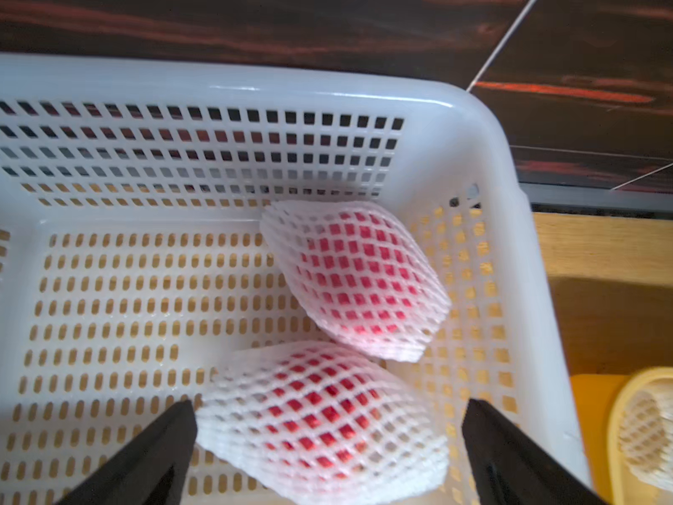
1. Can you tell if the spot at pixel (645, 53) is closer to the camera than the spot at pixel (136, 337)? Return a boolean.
True
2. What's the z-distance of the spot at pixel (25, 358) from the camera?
17.9 cm
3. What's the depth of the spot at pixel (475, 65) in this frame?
16.0 cm
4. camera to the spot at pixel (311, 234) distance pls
17.0 cm
